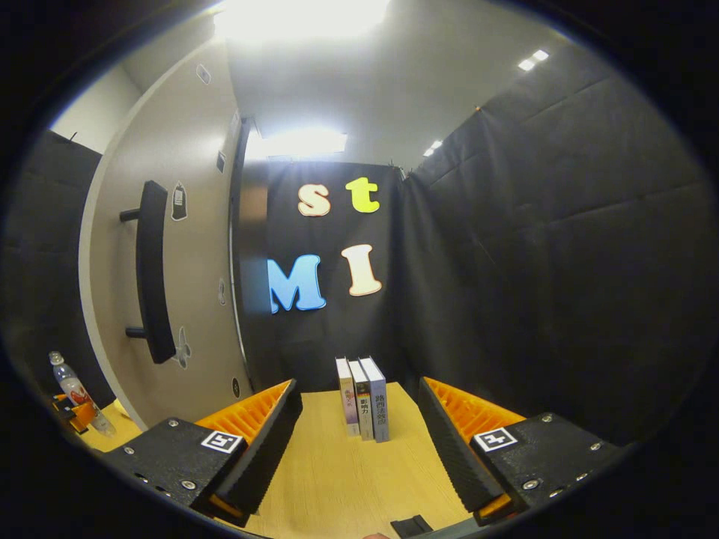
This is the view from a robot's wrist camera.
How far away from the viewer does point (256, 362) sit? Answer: 0.451 m
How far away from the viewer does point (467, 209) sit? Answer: 0.879 m
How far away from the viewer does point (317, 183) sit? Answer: 1.373 m
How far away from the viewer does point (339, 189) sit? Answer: 1.398 m
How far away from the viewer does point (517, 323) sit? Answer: 0.645 m
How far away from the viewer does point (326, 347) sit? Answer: 1.124 m
